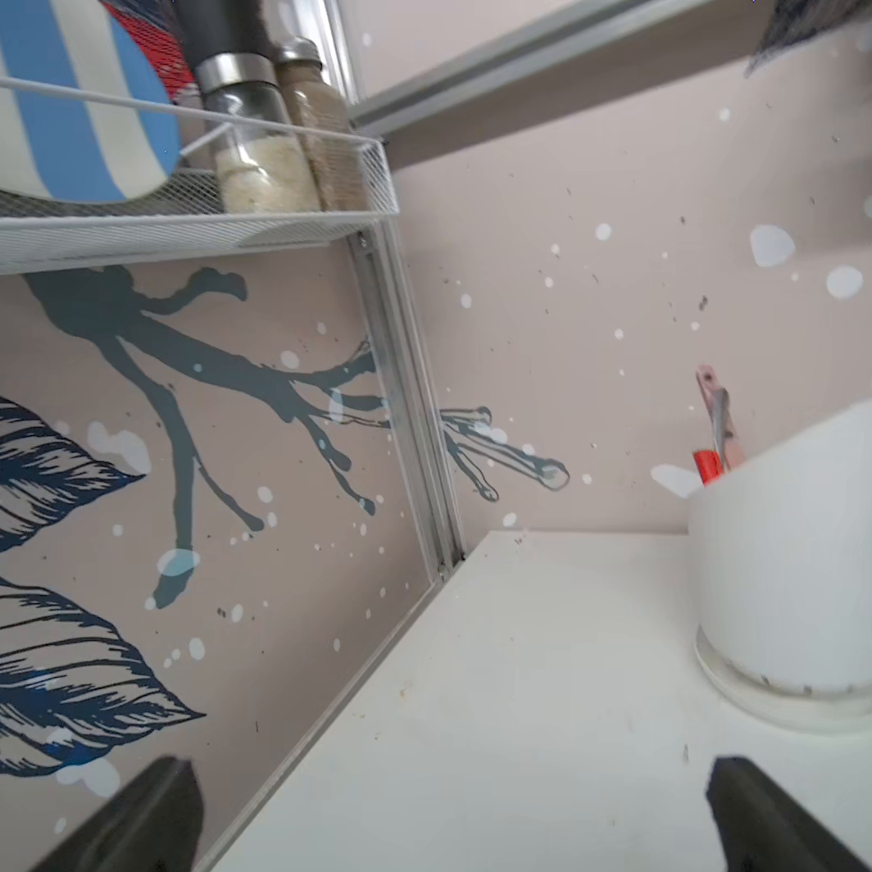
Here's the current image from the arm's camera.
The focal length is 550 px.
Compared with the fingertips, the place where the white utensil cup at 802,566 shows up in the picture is higher.
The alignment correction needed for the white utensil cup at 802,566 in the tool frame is 17.5 cm to the right and 8.0 cm down.
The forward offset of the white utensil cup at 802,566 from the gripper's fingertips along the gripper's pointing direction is 16.5 cm.
